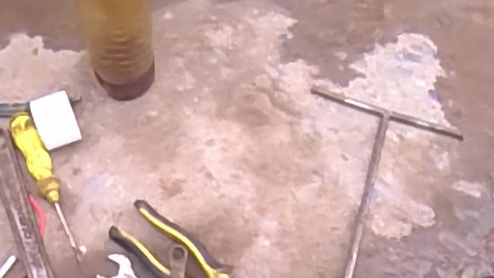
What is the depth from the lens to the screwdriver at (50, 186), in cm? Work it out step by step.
Opposite edges: (15, 115), (83, 254)
True size parallel to the image plane ~ 17.0 cm
Apparent size = sqrt((83 - 15)**2 + (254 - 115)**2) = 155 px
Focal length ~ 620 px
Depth = focal length * true size / apparent size = 620 * 17.0 / 155 = 68.0 cm
